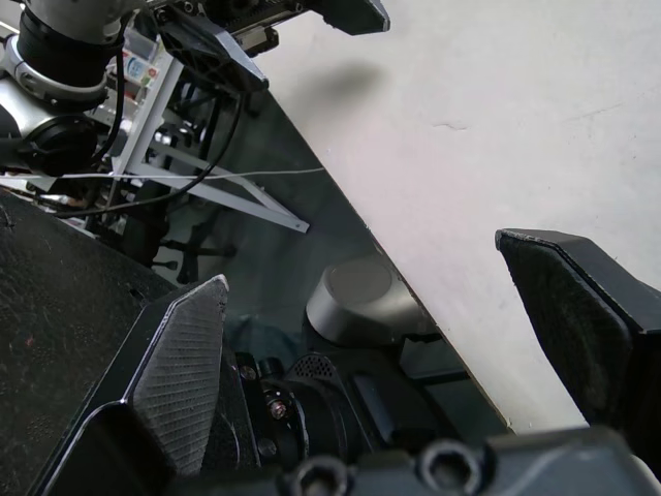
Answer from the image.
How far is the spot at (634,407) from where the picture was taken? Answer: 6.1 cm
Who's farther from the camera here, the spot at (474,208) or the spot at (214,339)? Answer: the spot at (474,208)
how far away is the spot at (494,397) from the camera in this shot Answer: 14.4 cm
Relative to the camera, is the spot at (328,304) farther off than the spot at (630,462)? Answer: yes
